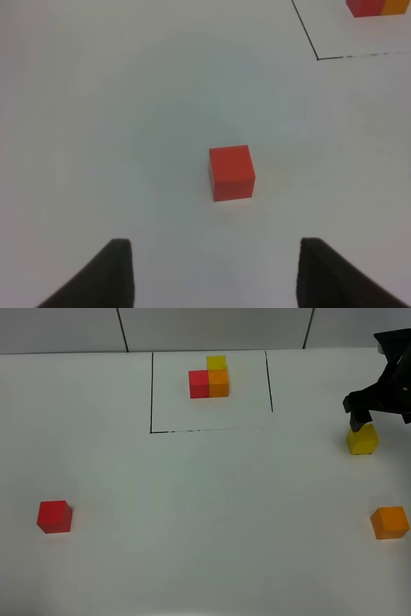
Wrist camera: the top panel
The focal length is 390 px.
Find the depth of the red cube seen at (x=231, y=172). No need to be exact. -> 35 cm
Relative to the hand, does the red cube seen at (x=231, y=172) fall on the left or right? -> right
